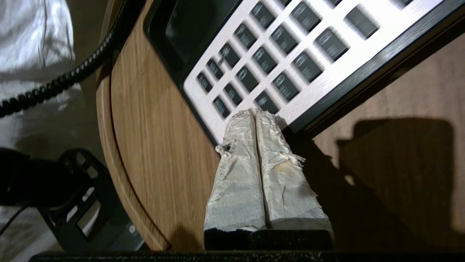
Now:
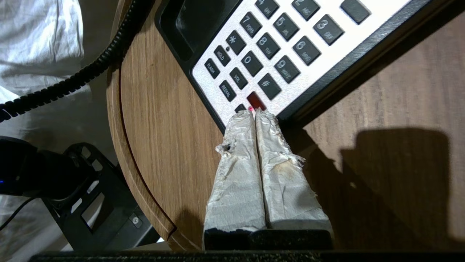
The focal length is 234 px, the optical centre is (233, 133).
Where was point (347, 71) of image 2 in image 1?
[353, 90]
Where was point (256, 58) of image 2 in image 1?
[252, 73]
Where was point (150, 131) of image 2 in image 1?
[142, 144]
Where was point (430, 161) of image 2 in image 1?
[443, 185]
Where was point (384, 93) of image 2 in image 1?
[392, 110]
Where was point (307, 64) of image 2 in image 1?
[309, 81]
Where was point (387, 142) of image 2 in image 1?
[395, 163]
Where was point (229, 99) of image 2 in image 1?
[224, 116]
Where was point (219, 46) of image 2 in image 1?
[212, 58]
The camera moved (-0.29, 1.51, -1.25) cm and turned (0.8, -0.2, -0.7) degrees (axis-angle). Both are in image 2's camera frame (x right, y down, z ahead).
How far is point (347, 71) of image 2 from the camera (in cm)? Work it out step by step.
Same point in image 1: (353, 90)
Lens distortion: small
Without the rotation = (353, 90) rotated by (-0.8, 0.2, 0.7) degrees = (354, 95)
Parallax in y = 95 - 71 = 24 px
Pixels from centre = 95 - 133 = -38 px
Depth = (focal length × move down - pixels from centre × move ahead) / parallax = (234 × 1.51 - (-38) × (-1.25)) / 24 = (353.34 - 47.5) / 24 = 305.84 / 24 = 12.7 cm
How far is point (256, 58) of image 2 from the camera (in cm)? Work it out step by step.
Same point in image 1: (252, 73)
Lens distortion: small
Without the rotation = (252, 73) rotated by (-0.8, 0.2, 0.7) degrees = (253, 77)
Parallax in y = 77 - 58 = 19 px
Pixels from centre = 77 - 133 = -56 px
Depth = (focal length × move down - pixels from centre × move ahead) / parallax = (234 × 1.51 - (-56) × (-1.25)) / 19 = (353.34 - 70) / 19 = 283.34 / 19 = 14.9 cm
